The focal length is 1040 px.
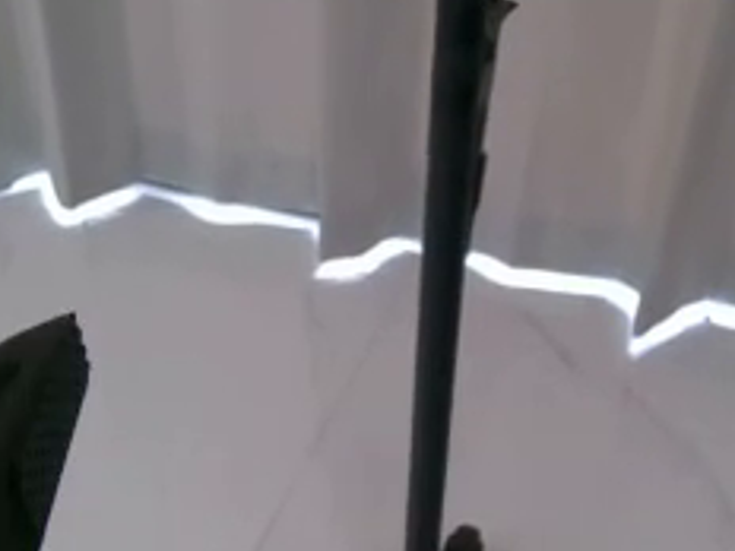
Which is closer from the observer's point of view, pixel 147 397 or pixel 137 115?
pixel 147 397

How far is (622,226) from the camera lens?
49.63 inches

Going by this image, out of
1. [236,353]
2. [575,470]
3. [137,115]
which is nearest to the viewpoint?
[575,470]

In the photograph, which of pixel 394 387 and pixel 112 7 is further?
pixel 112 7

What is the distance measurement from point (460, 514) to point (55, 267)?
0.65 metres

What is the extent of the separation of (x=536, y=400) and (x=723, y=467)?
21.7cm

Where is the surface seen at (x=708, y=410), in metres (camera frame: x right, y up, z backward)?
(0.392, -0.155, -1.156)

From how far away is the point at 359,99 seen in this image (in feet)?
4.15

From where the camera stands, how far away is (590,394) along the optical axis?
46.34 inches

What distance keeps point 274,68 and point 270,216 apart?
0.21m

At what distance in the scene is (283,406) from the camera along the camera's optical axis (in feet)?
3.75

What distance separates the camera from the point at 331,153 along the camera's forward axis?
1.29 metres

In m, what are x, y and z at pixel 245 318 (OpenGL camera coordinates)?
(-0.146, -0.055, -1.270)

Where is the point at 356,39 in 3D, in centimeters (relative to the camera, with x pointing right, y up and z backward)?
(-1.0, 27.1, -122.8)

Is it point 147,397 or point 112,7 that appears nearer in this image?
point 147,397

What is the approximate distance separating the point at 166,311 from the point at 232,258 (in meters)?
0.14

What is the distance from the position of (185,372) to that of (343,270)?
268 millimetres

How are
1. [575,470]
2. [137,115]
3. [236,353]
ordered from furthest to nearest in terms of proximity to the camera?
1. [137,115]
2. [236,353]
3. [575,470]

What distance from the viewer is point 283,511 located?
1018 mm

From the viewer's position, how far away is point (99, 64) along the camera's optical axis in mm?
1383

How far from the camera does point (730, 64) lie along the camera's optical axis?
3.646 feet

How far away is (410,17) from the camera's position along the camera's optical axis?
1218mm

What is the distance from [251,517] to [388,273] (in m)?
0.45
